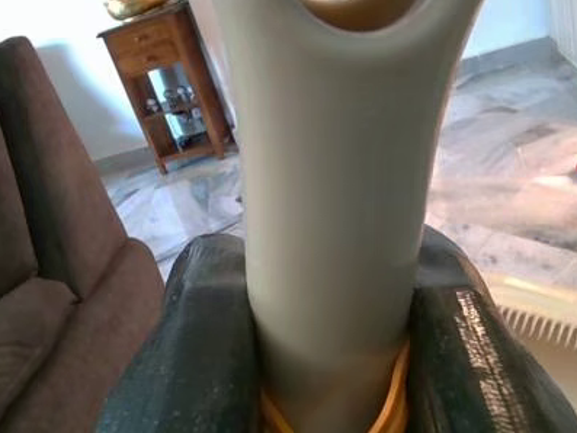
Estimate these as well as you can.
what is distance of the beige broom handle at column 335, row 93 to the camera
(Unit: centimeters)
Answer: 5.7 cm.
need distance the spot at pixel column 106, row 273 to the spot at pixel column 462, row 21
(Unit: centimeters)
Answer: 96.8 cm.
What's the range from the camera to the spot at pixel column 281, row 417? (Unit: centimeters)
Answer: 7.1 cm.
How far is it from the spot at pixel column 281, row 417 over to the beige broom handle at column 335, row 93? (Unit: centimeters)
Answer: 3.9 cm.
